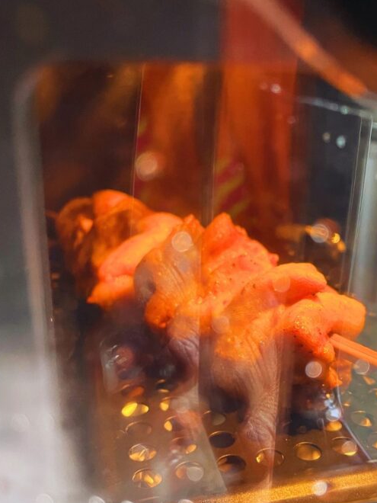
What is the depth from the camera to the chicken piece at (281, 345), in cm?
21.3
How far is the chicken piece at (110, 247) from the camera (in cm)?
25.9
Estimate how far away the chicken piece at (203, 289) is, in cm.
23.0
